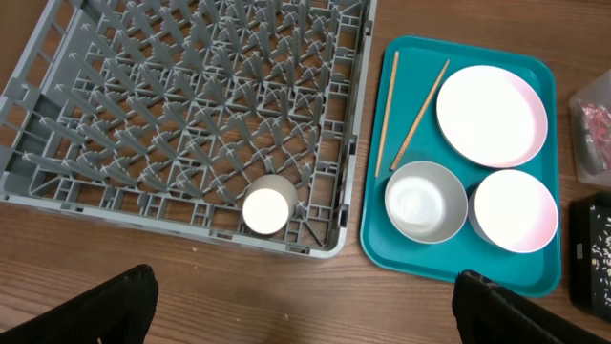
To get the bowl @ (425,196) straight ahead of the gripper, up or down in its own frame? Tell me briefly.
Move the gripper down.
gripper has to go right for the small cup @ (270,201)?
No.
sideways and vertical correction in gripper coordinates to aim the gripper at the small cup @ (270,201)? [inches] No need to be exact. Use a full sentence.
It's 2 in left and 5 in down in the gripper's frame.
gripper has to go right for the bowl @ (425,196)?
Yes.
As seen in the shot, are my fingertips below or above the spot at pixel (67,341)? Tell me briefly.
The fingertips appear above the spot at pixel (67,341) in the shot.
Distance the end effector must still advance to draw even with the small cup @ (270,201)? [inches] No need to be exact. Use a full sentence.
Along where the gripper points, the separation between its tips and the small cup @ (270,201) is 10 in.
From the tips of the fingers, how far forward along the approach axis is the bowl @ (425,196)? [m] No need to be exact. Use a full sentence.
Measured along the approach axis, the fingertips are short of the bowl @ (425,196) by 0.35 m.
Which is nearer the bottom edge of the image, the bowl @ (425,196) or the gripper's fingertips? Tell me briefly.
The gripper's fingertips are nearer the bottom of the image than the bowl @ (425,196).
